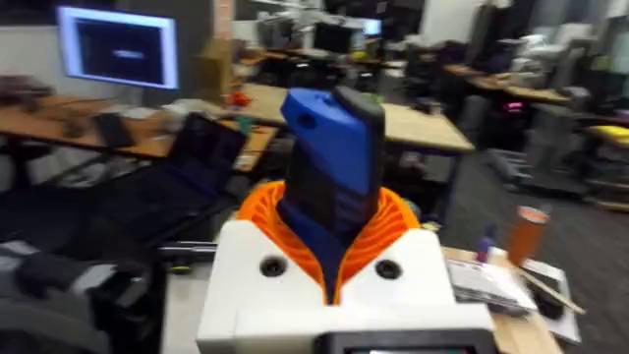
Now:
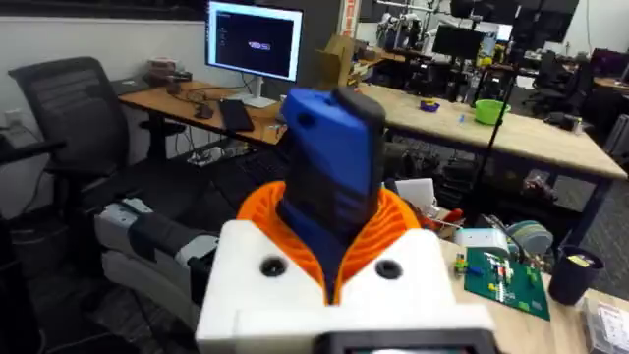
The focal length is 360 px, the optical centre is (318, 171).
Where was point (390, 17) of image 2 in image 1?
[266, 15]
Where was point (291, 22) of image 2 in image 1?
[160, 28]
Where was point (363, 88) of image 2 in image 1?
[249, 89]
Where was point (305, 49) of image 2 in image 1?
[181, 54]
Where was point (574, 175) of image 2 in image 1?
[437, 152]
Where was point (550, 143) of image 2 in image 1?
[415, 126]
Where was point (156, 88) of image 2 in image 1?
[9, 106]
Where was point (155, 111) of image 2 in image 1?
[13, 133]
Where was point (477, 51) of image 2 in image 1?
[349, 46]
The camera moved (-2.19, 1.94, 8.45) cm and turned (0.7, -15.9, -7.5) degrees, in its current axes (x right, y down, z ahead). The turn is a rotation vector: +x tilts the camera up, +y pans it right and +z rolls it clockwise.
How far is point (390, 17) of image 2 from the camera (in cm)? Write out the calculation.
Same point in image 1: (266, 15)
Lens distortion: small
With the camera's turn undone = (266, 15) rotated by (-0.7, 15.9, 7.5) degrees = (387, 20)
Parallax in x = 387 - 390 = -3 px, too small to triangulate
Estimated depth: about 515.0 cm
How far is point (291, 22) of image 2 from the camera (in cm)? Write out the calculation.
Same point in image 1: (160, 28)
Lens distortion: small
With the camera's turn undone = (160, 28) rotated by (-0.7, 15.9, 7.5) degrees = (287, 31)
Parallax in y = 31 - 22 = 9 px, too small to triangulate
Estimated depth: about 184.8 cm
